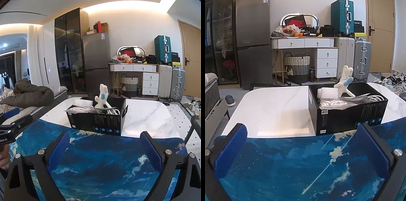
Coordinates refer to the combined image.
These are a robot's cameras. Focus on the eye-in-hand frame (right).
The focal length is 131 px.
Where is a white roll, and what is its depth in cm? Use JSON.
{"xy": [325, 92], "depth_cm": 26.1}
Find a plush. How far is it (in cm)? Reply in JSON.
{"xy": [343, 83], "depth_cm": 30.4}
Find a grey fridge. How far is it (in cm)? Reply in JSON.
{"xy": [253, 38], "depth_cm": 161.0}
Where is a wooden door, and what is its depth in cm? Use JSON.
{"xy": [380, 30], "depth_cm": 226.5}
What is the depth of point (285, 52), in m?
2.034
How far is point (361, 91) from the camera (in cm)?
33.6
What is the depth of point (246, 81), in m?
1.836
